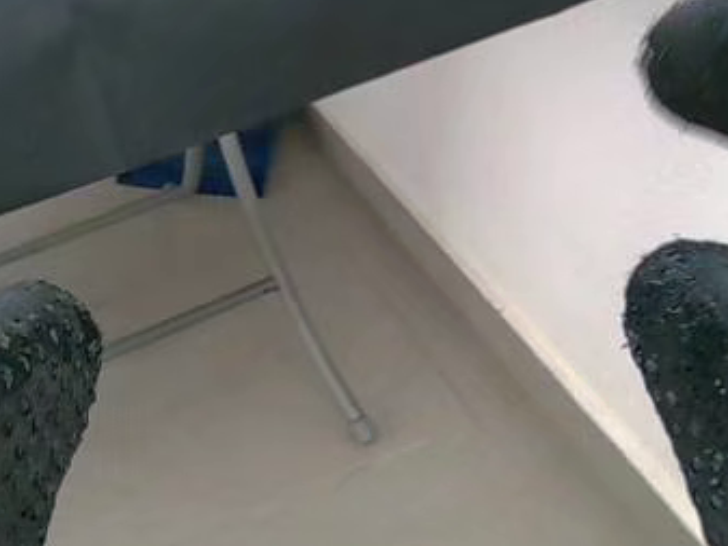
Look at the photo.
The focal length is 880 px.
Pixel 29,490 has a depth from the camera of 8.1cm.
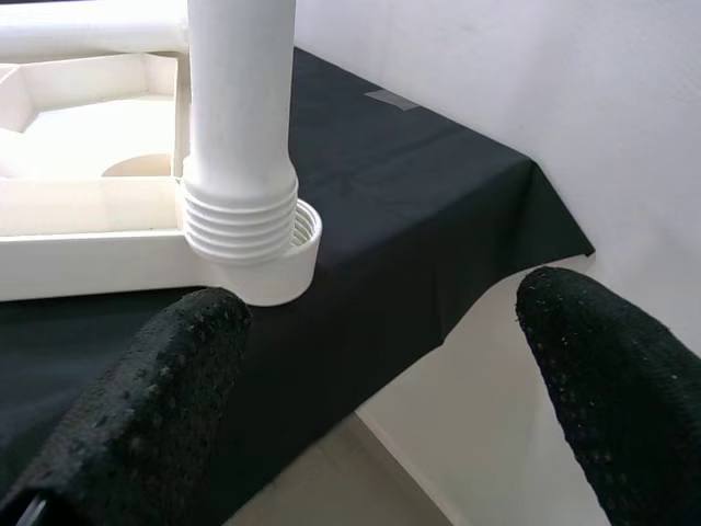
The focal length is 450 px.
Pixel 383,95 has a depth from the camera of 58.5cm.
